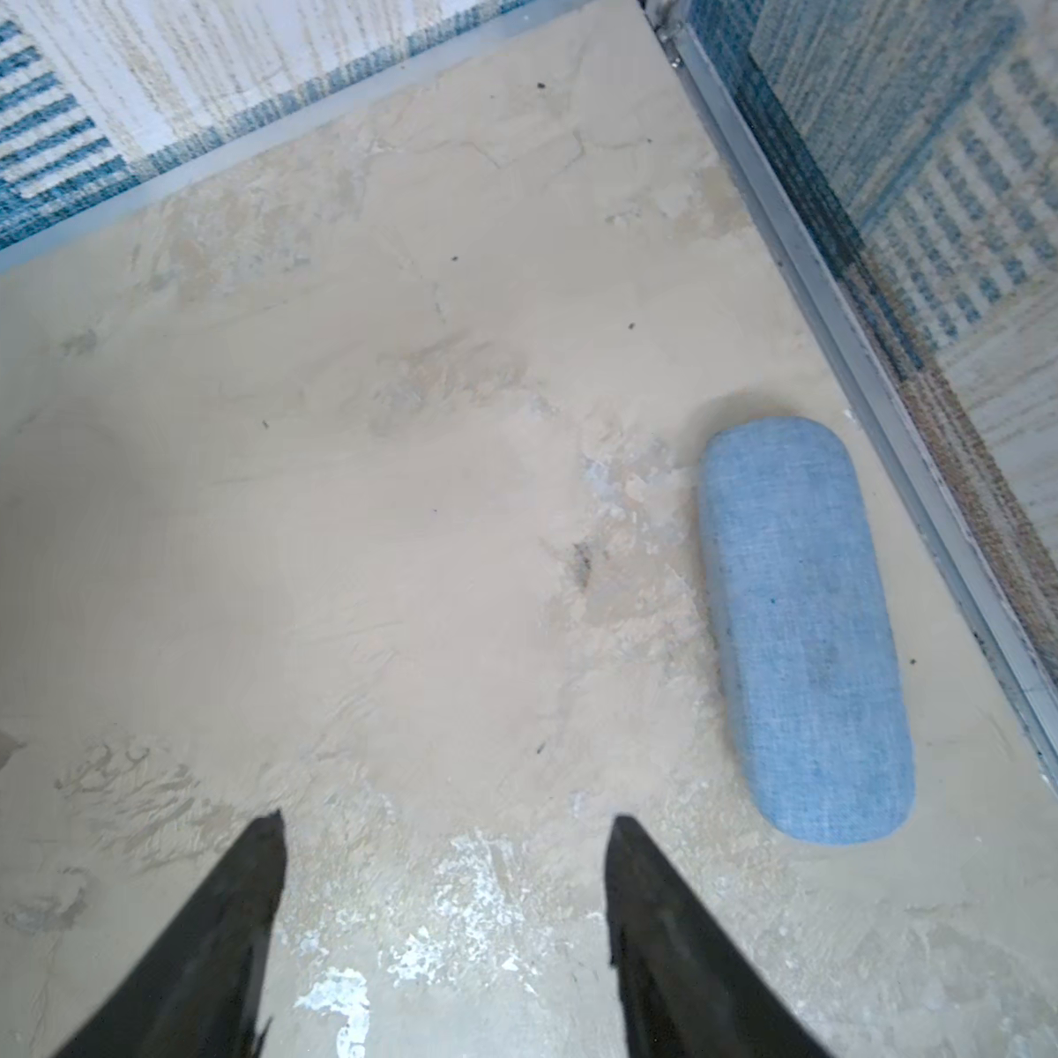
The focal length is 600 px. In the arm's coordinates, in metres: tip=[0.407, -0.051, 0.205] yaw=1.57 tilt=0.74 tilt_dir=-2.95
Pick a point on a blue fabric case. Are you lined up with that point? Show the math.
Blue fabric case: at (805, 632)
Going straight down, the gripper lands at: (510, 750)
Gap right in the picture ≈ 0.119 m
Gap up in the picture ≈ 0.044 m
Picture right, in the arm's axes = (cos(yaw), sin(yaw)) = (cos(1.57), sin(1.57)) = (0.001, 1.000)
Picture up, in the arm's axes = (-sin(yaw), cos(yaw)) = (-1.000, 0.001)
Move = gap right × picture right + gap up × picture up = 0.119 × (0.001, 1.000) + 0.044 × (-1.000, 0.001) = (-0.044, 0.119) m
New position = tip + move = (0.407, -0.051) + (-0.044, 0.119) = (0.363, 0.068) m
Length of the move = √((-0.044)² + 0.119²) = 0.127 m
Lined up (within 0.02 m)? 0.127 ≥ 0.02, so no
